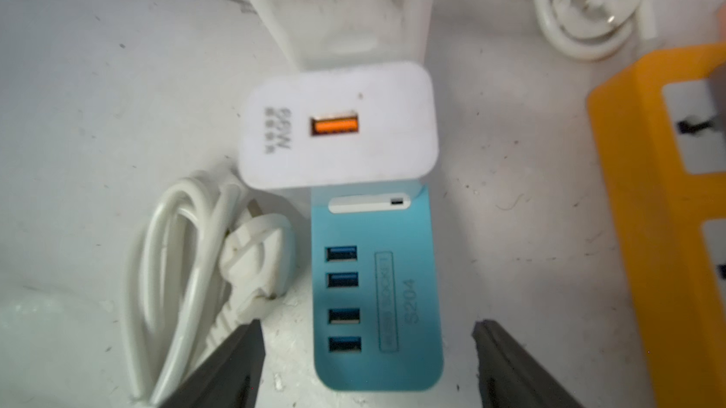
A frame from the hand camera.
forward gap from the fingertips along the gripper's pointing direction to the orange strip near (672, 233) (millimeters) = 25
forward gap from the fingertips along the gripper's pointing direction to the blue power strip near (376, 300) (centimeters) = 1.7
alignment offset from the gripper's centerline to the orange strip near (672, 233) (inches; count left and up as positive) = -4.5, 0.8
